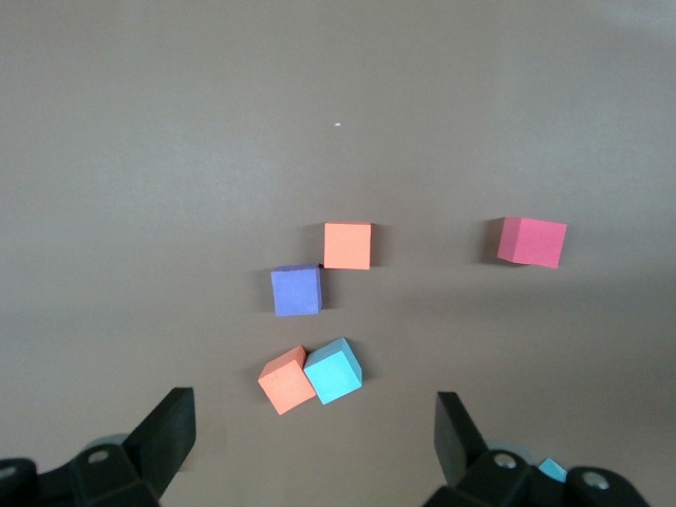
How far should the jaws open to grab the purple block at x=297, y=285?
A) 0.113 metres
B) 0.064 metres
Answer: B) 0.064 metres
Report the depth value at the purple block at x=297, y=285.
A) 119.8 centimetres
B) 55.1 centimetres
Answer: B) 55.1 centimetres
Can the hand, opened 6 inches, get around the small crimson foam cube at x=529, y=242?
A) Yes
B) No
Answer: A) Yes
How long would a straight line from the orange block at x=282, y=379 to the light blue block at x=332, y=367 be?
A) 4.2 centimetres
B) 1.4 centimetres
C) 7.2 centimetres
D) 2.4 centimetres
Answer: C) 7.2 centimetres
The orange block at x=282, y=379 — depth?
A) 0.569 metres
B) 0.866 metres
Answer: A) 0.569 metres
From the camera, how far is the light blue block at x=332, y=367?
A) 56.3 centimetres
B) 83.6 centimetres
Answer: A) 56.3 centimetres
